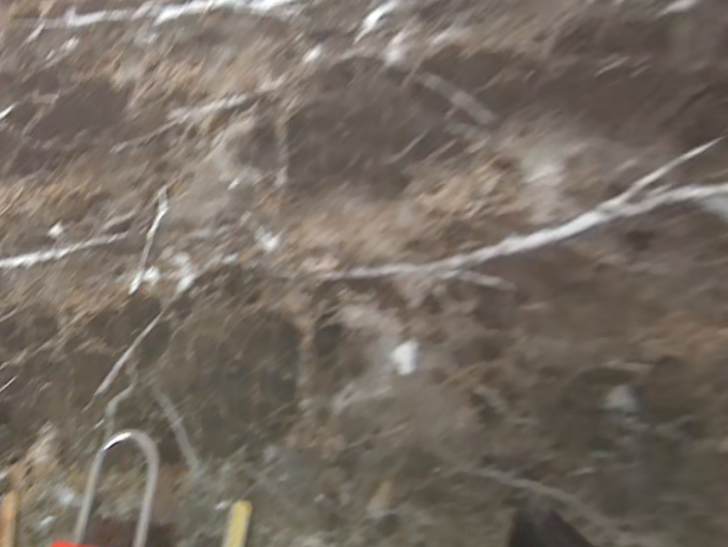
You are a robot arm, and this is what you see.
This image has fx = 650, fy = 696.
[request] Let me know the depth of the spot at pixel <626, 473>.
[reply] ~23.8 centimeters
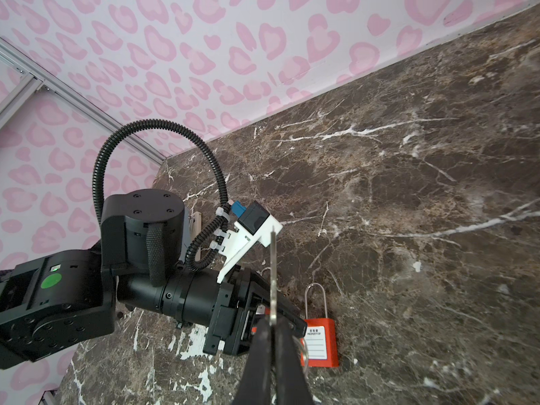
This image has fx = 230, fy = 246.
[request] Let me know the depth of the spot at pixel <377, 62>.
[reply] ~44.6 centimeters
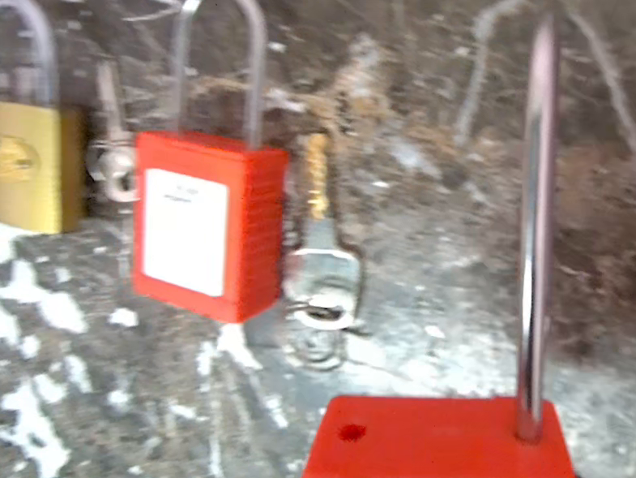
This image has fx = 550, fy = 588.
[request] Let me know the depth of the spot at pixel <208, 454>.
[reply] ~20.6 centimeters
